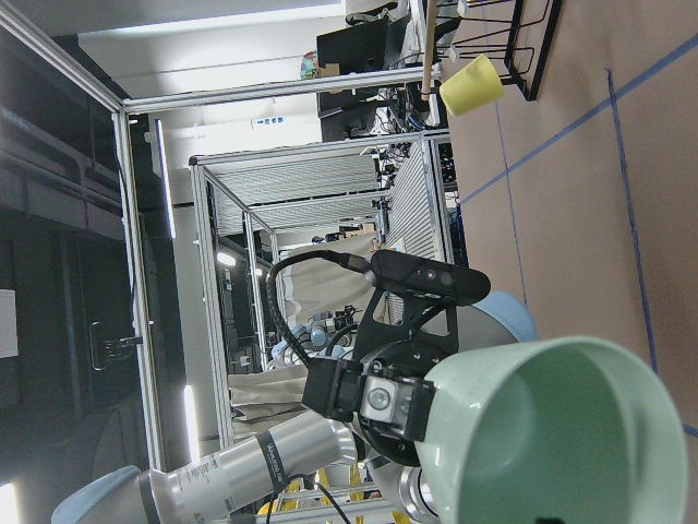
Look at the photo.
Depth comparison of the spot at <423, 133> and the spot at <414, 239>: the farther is the spot at <414, 239>.
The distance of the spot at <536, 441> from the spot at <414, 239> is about 2.41 metres.
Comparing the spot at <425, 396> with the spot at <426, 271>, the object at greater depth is the spot at <426, 271>.
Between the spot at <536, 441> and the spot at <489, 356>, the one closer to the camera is the spot at <489, 356>.
